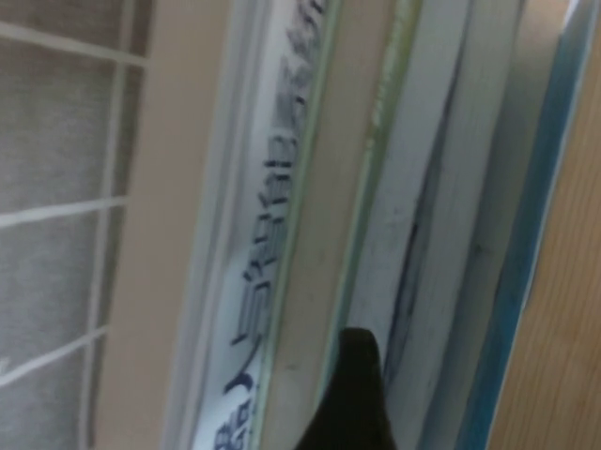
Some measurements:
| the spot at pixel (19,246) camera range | 128 millimetres |
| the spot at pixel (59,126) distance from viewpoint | 135 millimetres |
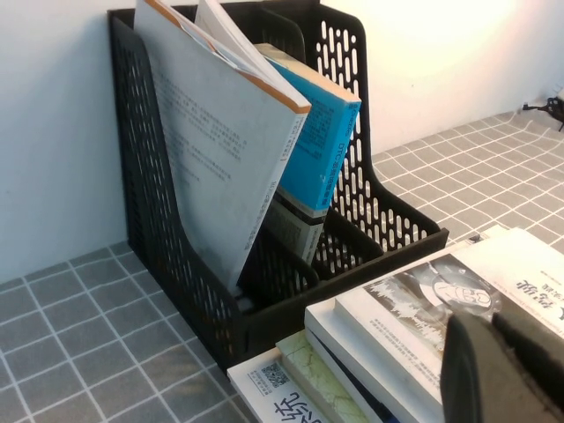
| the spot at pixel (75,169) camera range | 580 millimetres |
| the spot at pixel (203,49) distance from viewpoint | 422 millimetres |
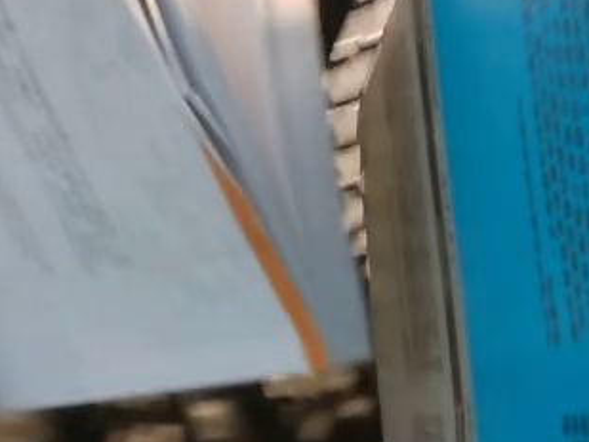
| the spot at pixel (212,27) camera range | 253 millimetres |
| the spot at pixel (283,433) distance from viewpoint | 472 millimetres |
